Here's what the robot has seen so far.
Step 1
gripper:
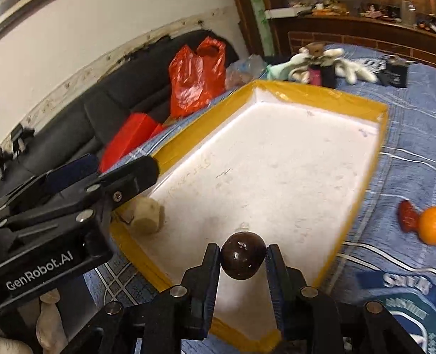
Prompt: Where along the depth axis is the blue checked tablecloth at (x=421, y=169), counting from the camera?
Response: 16.9 cm

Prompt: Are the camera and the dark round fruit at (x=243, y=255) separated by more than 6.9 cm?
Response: Yes

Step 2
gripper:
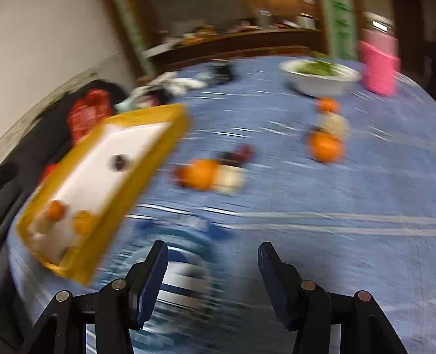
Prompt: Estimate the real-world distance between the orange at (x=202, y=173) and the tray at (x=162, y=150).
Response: 10.0 cm

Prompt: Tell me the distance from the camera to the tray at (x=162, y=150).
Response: 27.6 cm

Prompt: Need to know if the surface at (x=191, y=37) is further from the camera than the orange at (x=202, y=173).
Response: Yes

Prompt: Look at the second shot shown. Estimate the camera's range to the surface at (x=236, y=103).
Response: 36.7 cm

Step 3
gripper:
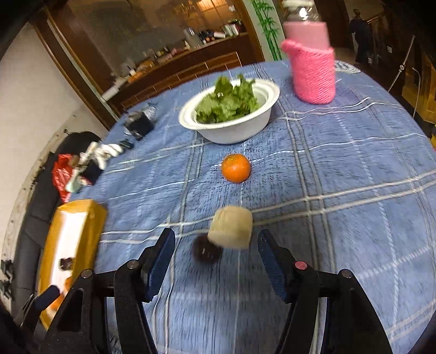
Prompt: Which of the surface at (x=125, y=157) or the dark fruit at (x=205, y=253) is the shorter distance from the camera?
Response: The dark fruit at (x=205, y=253)

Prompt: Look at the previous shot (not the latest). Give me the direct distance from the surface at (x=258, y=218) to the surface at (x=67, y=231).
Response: 26.6 cm

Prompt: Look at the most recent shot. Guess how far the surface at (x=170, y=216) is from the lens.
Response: 19.9 cm

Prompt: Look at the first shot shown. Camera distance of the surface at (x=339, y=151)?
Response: 23.3 cm

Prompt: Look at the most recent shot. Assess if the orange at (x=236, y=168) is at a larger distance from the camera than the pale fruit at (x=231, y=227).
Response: Yes

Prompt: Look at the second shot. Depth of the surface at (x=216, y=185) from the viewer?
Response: 20.2 cm

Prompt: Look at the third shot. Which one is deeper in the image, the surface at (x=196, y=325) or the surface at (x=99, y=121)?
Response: The surface at (x=99, y=121)

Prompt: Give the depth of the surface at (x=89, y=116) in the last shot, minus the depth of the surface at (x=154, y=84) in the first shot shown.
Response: 17.9 cm

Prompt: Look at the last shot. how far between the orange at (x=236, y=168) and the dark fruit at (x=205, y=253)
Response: 9.3 cm

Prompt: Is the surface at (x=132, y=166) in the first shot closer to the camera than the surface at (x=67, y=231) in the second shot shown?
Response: Yes

